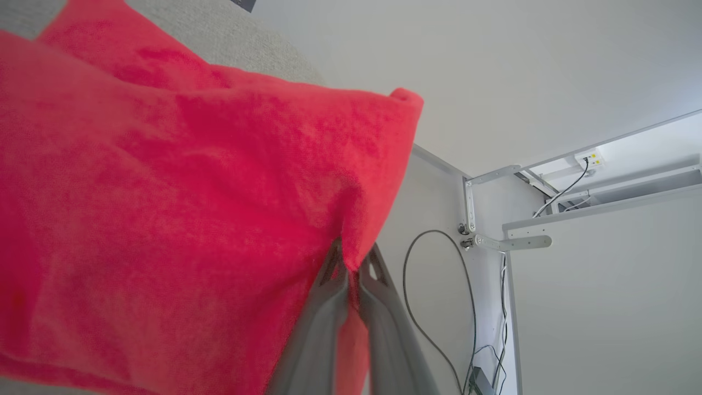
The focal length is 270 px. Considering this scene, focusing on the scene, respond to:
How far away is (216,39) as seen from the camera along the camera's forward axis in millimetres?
230
